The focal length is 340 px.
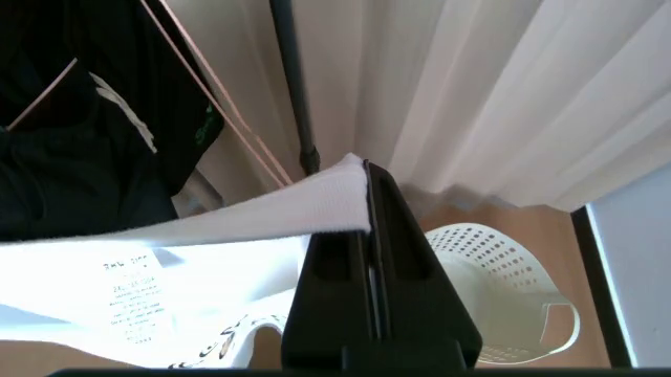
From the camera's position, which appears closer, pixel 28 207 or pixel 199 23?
pixel 28 207

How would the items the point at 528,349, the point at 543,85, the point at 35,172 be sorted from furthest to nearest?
the point at 528,349 → the point at 543,85 → the point at 35,172

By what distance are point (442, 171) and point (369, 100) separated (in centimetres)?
37.2

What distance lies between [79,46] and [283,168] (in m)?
0.691

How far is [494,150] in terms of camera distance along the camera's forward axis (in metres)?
0.941

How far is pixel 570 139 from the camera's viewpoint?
87.8cm

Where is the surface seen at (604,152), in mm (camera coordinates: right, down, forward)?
(746, -115, 935)

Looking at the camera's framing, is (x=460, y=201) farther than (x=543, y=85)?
Yes

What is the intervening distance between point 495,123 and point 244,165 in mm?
727

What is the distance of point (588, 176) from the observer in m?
1.087

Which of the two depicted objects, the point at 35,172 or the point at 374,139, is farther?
the point at 374,139

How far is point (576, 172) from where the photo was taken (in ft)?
3.496

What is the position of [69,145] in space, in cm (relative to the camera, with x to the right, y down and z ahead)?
(-35.0, -6.4, 43.7)

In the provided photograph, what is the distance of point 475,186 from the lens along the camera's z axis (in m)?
1.199

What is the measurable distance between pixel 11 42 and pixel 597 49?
866 mm

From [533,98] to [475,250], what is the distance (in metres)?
0.596

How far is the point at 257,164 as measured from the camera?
1016 mm

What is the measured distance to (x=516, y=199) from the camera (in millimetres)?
1314

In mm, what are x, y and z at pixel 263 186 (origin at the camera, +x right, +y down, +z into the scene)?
(-257, -21, 1205)

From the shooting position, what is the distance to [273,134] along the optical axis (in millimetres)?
931

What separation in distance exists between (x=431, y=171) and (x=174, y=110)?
0.743m

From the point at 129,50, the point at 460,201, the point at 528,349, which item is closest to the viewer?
the point at 129,50

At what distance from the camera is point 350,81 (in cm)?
75.7
